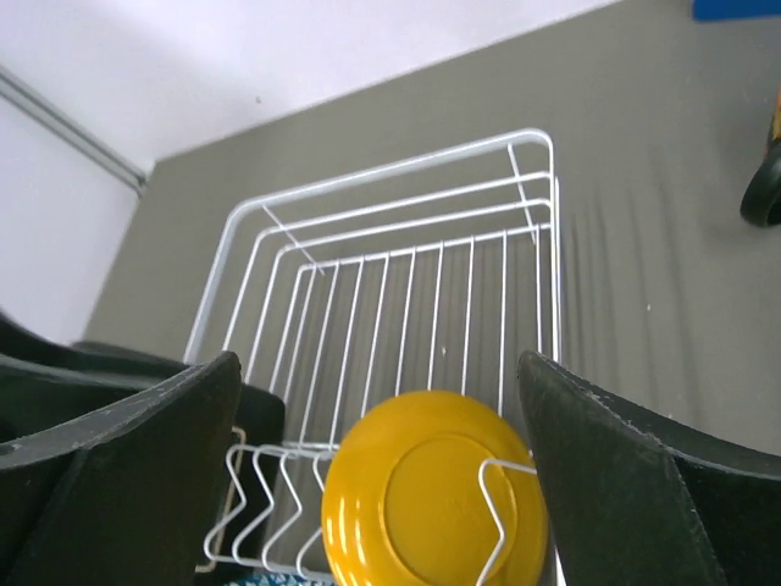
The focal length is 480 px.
find the forward offset of the dish rack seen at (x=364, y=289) from the fingertips along the tool axis
(Unit: millimetres) Answer in JSON.
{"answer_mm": 248}
Please find the distance between the yellow plate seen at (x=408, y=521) and the gripper's fingertips. (Unit: millimetres) Answer in JSON.
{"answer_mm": 165}
How should I move, left or right, to get my gripper in line with the dish rack? Answer in JSON.
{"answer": "left"}
